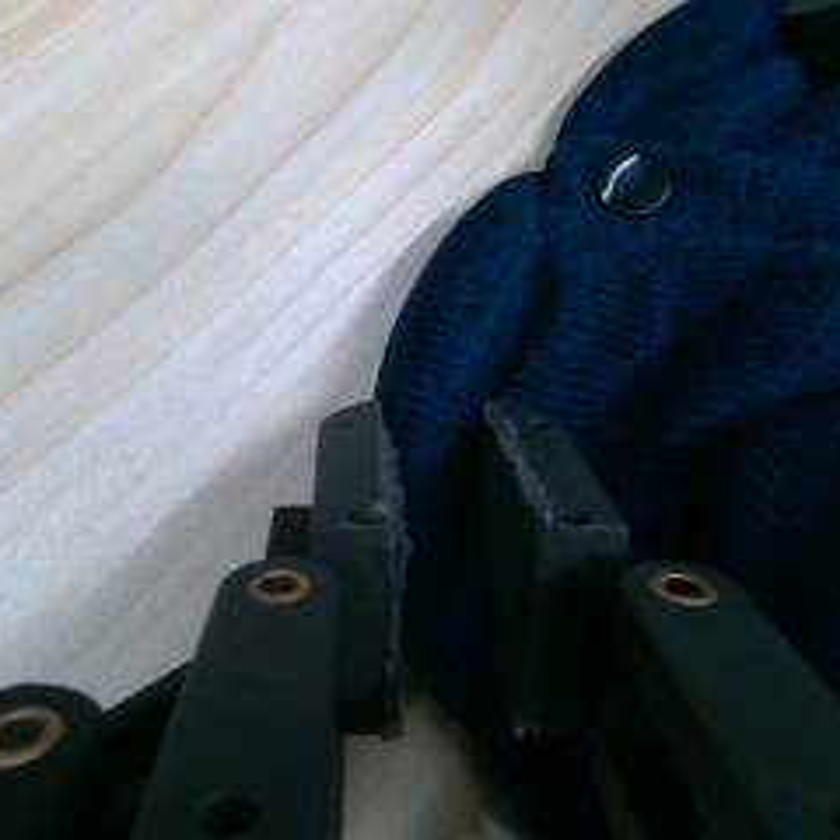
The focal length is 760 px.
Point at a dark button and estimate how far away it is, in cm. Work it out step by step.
Position in the image: (631, 180)
Edge pixels: (596, 182), (670, 182)
Span in the image = 670 - 596 = 74 px
Physical span ~ 1.1 cm
Distance from the camera = focal length * physical span / span in the image = 760 * 1.1 / 74 = 11.3 cm
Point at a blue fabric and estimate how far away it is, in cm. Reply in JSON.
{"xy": [803, 344], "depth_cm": 9.4}
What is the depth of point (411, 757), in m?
0.101
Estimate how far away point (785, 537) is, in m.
0.086
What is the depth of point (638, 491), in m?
0.096
